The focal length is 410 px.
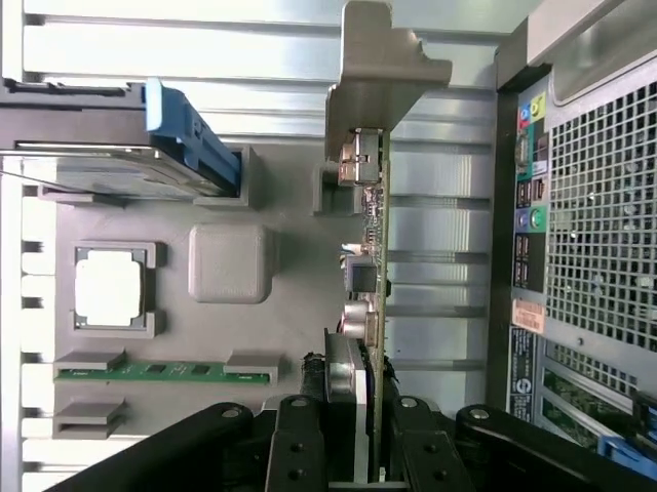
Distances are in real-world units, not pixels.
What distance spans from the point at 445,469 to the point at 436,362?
0.757 ft

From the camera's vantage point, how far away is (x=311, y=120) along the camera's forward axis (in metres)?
0.290

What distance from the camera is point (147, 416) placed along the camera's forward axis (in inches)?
11.17

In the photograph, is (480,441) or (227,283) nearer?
(480,441)

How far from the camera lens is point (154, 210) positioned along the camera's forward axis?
28.0cm

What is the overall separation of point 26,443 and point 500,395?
343 mm

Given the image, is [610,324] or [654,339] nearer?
[654,339]

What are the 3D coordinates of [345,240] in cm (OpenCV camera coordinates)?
(1.3, -0.7, 28.7)

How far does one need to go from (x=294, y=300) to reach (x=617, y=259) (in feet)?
0.625

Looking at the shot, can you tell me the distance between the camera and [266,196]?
285 mm

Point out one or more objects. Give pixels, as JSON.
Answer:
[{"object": "silver end bracket", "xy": [382, 71]}]

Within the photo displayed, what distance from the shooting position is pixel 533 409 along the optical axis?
0.279m

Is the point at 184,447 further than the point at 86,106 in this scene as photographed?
No

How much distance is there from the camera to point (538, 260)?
24.8 centimetres

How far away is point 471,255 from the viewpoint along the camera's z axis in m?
0.295

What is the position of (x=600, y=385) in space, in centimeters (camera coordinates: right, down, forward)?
(13.4, 6.7, 19.7)

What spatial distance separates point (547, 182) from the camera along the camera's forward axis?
23.9 cm

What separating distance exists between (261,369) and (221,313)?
0.051 m
